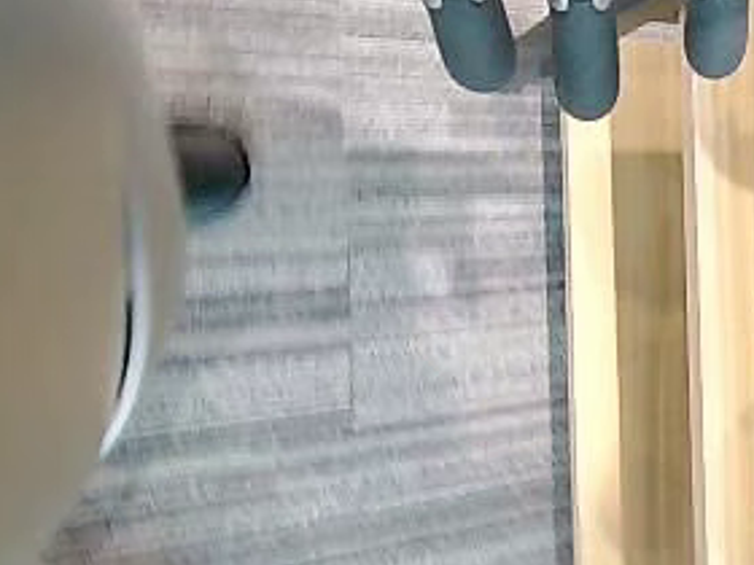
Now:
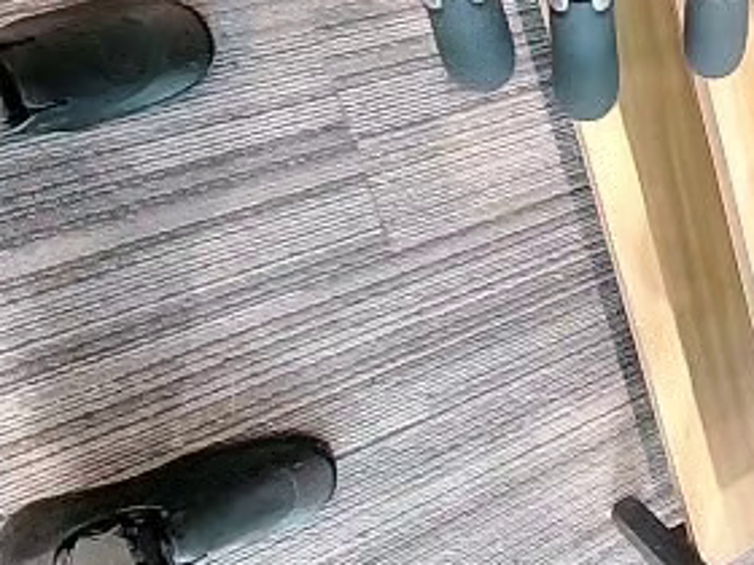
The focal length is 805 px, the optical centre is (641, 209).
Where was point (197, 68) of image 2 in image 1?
[218, 203]
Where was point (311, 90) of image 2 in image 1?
[324, 248]
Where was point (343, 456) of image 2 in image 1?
out of view
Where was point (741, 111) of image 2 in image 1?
[727, 382]
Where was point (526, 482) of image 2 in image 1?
out of view
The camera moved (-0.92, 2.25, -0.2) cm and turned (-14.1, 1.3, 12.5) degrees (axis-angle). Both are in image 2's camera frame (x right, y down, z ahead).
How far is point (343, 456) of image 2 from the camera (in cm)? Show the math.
Match in image 1: out of view, so can't triangulate
Depth ≈ 55.6 cm
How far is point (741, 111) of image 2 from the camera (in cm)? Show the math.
Match in image 1: (727, 382)
Lens distortion: small
Corrected for the turn = (727, 382) rotated by (14.1, -1.3, -12.5) degrees = (720, 163)
Parallax in y = 163 - 111 = 52 px
Pixels from centre = 163 - 209 = -46 px
Depth = (focal length · move down - pixels from centre · move ahead) / parallax = (805 · 2.25 - (-46) · (-0.2)) / 52 = (1811.25 - 9.2) / 52 = 1802.05 / 52 = 34.7 cm
